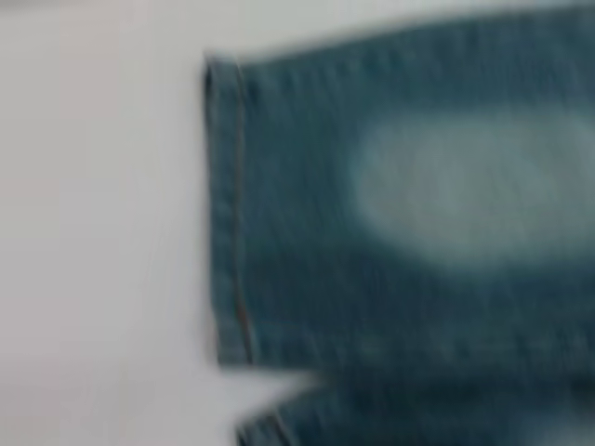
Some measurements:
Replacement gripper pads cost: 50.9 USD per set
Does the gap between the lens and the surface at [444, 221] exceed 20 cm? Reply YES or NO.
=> YES
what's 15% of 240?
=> 15% of 240 is 36.
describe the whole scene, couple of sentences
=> A dark blue denim garment lies on a plain pale surface, with a stitched hem on its left edge and a lighter worn-looking area on the right. Another hemmed piece of denim shows at the bottom edge. The whole image is out of focus.
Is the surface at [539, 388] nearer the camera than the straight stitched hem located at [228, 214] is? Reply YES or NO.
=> YES
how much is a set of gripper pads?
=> 50.9 USD
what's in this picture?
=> A blurry close-up of blue denim clothing with stitched hems and a faded patch, lying on a pale surface.
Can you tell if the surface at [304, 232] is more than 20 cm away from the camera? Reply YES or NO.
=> YES
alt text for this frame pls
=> Blurred view of faded blue denim on a whitish surface.
